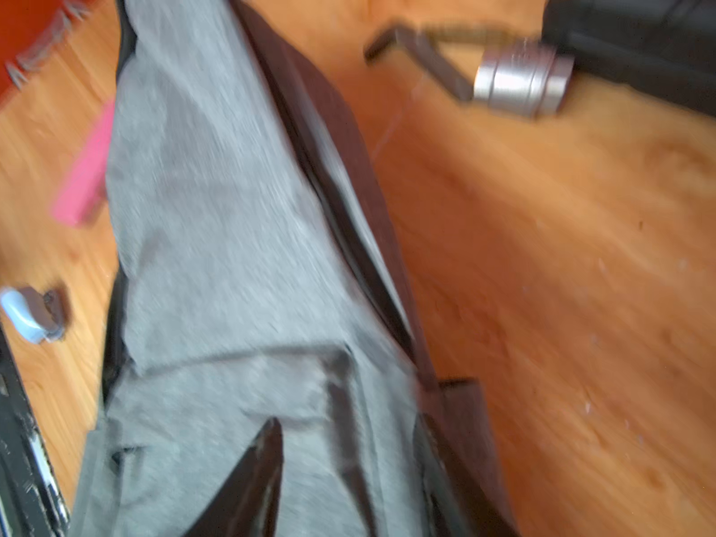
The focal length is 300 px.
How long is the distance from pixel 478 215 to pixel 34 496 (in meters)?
0.488

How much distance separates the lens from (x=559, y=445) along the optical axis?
20.7 centimetres

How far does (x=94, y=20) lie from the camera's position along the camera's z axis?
45.8 centimetres

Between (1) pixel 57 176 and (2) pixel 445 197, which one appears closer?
(2) pixel 445 197

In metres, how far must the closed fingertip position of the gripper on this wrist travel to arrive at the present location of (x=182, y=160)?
0.176

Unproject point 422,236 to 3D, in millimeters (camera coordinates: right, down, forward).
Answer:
(55, -26, 259)

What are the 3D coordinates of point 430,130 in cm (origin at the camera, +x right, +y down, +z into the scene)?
(6.7, -12.0, 27.9)

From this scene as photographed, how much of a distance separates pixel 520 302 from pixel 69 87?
655mm

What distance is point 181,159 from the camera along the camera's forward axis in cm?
18.3

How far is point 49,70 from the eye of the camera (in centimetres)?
45.6

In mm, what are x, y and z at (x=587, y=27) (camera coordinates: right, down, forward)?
(166, -164, 217)

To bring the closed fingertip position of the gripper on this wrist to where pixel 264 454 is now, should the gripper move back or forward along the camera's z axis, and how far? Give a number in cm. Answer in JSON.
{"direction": "back", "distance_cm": 1.9}

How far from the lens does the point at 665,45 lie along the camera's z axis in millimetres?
200

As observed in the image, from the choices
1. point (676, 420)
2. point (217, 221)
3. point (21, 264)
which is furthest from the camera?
point (21, 264)

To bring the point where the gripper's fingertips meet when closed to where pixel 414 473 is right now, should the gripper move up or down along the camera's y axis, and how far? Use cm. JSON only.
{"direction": "down", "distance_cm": 3.3}

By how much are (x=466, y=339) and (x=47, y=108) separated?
65.0cm

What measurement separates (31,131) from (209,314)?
1.692 ft

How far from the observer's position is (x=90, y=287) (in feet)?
1.092

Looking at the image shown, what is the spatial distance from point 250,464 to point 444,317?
192 millimetres

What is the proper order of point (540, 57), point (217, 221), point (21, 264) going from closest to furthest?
point (217, 221) → point (540, 57) → point (21, 264)

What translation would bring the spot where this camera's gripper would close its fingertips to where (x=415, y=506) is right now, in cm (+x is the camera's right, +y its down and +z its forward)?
(2.7, 4.2, 2.9)

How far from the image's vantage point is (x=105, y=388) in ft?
0.845

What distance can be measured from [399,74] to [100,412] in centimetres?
40.7

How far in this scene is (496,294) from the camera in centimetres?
23.6

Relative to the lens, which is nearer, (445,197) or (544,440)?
(544,440)

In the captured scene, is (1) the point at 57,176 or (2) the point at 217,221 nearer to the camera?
(2) the point at 217,221

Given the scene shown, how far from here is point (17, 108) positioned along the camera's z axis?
0.454 meters
